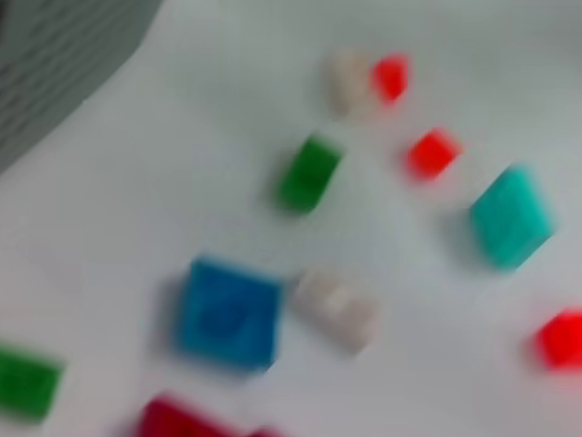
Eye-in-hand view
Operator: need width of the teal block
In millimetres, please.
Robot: 36
